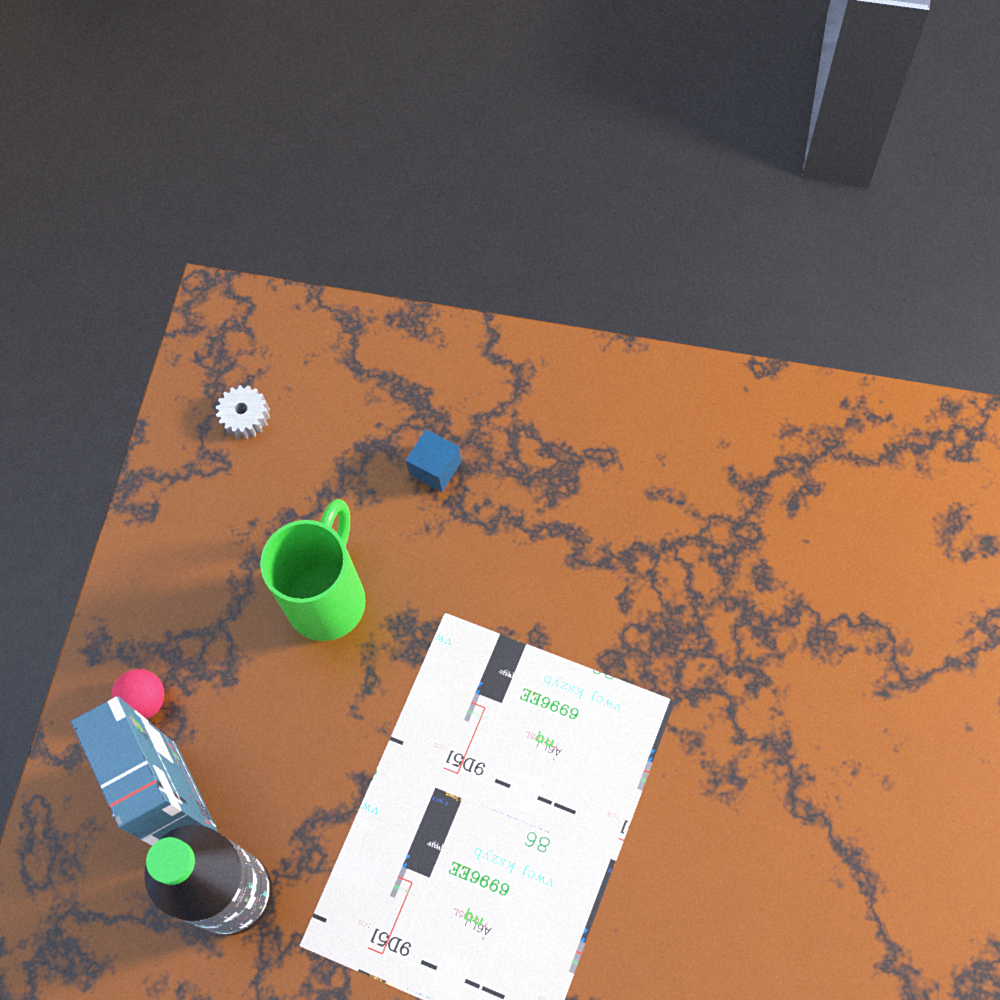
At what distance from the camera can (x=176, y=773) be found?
1.146 metres

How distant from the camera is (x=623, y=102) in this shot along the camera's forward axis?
2494 millimetres

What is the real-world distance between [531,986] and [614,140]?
1.660 meters

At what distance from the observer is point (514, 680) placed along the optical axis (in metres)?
1.235

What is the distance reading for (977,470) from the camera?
1.285 meters

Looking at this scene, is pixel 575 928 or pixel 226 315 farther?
pixel 226 315

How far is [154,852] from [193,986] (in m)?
0.217

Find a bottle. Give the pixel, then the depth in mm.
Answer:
(207,880), 1024 mm

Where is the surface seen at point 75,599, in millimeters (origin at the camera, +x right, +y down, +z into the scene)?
(-643, 151, 2212)

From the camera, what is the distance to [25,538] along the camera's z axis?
2.252 metres

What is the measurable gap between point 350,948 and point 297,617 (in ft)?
0.876

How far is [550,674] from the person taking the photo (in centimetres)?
123.5

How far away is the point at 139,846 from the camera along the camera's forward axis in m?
1.198

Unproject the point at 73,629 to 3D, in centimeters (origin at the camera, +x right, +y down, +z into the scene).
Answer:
(-37.1, 11.3, 126.8)

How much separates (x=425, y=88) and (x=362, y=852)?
65.60 inches

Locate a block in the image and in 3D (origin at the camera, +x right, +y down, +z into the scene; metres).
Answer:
[433, 460], at (-0.058, -0.034, 1.274)

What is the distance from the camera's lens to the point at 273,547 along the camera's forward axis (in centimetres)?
118.1

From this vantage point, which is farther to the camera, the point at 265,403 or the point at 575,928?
the point at 265,403
